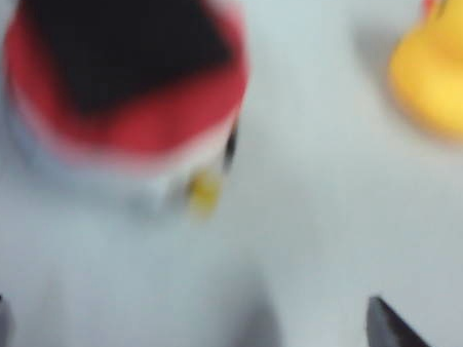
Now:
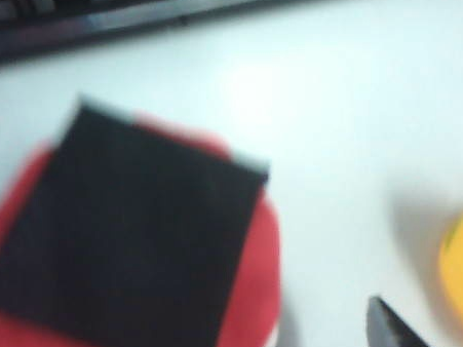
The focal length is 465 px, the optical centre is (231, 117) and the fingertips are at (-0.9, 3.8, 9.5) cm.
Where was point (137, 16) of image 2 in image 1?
out of view
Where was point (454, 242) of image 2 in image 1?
[401, 45]
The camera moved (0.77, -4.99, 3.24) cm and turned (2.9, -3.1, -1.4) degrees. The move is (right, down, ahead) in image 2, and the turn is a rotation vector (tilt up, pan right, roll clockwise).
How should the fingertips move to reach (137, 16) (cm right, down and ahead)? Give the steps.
Match in image 1: out of view, so can't triangulate
Estimated depth ~ 13.8 cm
Right of the camera = (x - centre x) * depth / focal length = (137 - 231) * 13.8 / 465 = -2.8 cm
Down from the camera = (y - centre y) * depth / focal length = (16 - 117) * 13.8 / 465 = -3.0 cm
Offset = (right, down, depth) - fingertips = (-2.8, -3.0, 13.8) - (-0.9, 3.8, 9.5) = (-1.9, -6.8, 4.3) cm
Is that point where the fingertips would close? no
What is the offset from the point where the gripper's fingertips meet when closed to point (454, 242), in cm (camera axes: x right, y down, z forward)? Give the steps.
Match in image 1: (401, 45)
Lens distortion: small
Without the rotation = (401, 45) rotated by (-2.9, 3.1, 1.4) degrees = (430, 72)
Parallax in y = 72 - 242 = -170 px
Pixels from centre = 72 - 117 = -45 px
Depth = (focal length * move down - pixels from centre * move ahead) / parallax = (465 * (-4.99) - (-45) * 3.24) / (-170) = (-2320.35 - (-145.8)) / (-170) = -2174.55 / (-170) = 12.8 cm
Right of the camera = (x - centre x) * depth / focal length = (454 - 231) * 12.8 / 465 = 6.1 cm
Down from the camera = (y - centre y) * depth / focal length = (242 - 117) * 12.8 / 465 = 3.4 cm
Offset = (right, down, depth) - fingertips = (6.1, 3.4, 12.8) - (-0.9, 3.8, 9.5) = (7.0, -0.4, 3.3) cm
Is that point where the fingertips would close? no
